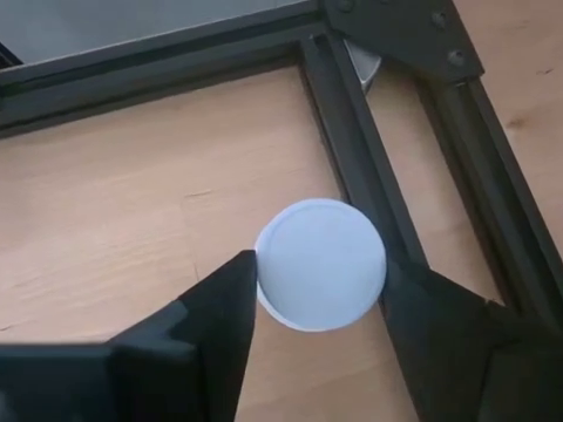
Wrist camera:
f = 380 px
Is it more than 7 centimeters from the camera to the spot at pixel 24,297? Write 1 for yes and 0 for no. 1
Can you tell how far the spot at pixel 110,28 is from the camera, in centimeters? About 17.7 centimeters.
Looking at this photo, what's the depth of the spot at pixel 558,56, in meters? About 0.189 meters.
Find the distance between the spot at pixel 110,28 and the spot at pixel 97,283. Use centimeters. About 11.7 centimeters.
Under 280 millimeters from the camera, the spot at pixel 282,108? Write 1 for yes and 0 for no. 1
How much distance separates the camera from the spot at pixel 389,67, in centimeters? About 18.6 centimeters.
